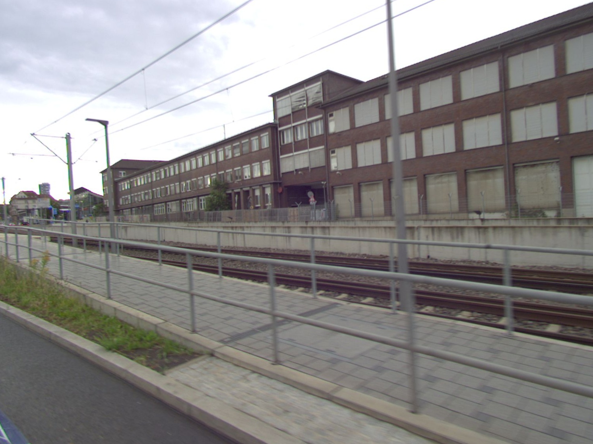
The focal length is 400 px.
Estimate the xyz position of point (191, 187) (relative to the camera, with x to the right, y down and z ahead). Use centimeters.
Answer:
(-2002, -650, 7644)

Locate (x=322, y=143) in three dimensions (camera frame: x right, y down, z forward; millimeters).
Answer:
(3314, -9561, 49497)

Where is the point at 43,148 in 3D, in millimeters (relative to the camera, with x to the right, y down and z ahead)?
(-16317, -4660, 25945)

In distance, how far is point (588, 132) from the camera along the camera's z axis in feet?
94.1

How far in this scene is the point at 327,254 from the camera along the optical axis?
1682 centimetres

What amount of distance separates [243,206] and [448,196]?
33564 mm

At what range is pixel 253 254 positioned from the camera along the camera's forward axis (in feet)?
56.6

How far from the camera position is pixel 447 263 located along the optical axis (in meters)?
12.6

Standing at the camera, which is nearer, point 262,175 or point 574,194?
point 574,194

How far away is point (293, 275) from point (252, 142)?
1966 inches

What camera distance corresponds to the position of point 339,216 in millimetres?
47285

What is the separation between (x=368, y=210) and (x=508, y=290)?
3595 cm

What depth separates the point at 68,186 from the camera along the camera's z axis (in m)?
27.0

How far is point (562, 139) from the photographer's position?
2986 cm

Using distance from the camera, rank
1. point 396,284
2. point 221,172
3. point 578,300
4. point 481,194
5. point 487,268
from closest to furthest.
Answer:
point 578,300 → point 396,284 → point 487,268 → point 481,194 → point 221,172

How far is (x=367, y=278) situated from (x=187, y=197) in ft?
236

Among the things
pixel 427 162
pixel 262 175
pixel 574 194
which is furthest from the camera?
pixel 262 175

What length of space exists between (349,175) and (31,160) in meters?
30.3

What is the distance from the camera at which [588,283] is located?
897 cm

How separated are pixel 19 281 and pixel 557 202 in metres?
34.5

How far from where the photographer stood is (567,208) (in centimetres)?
2986

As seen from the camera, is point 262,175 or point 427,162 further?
point 262,175
